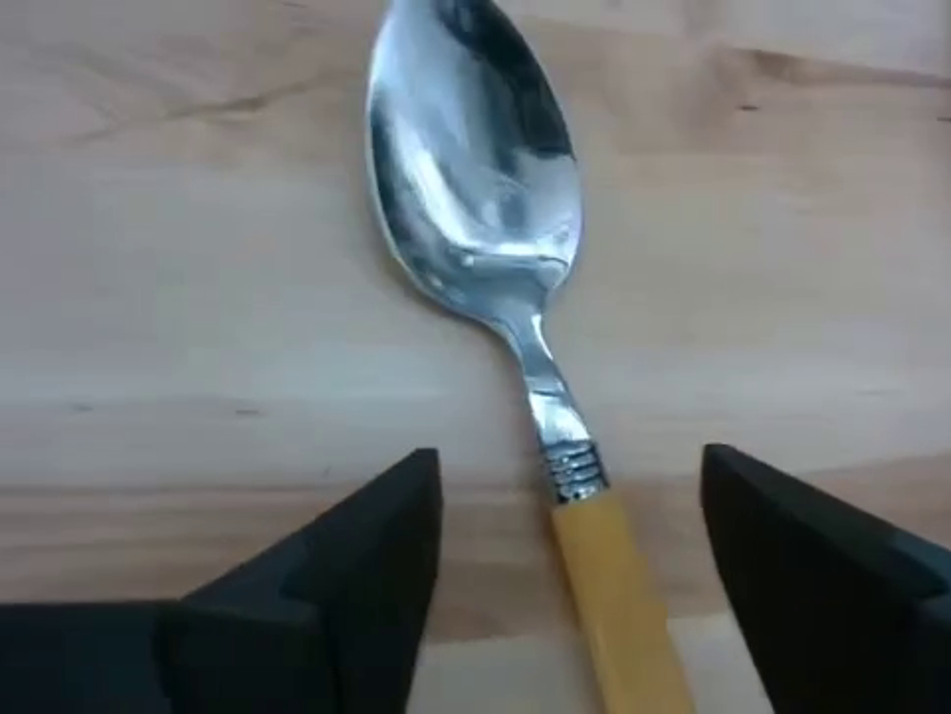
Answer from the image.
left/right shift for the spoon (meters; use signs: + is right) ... -0.017
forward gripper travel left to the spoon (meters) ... 0.027
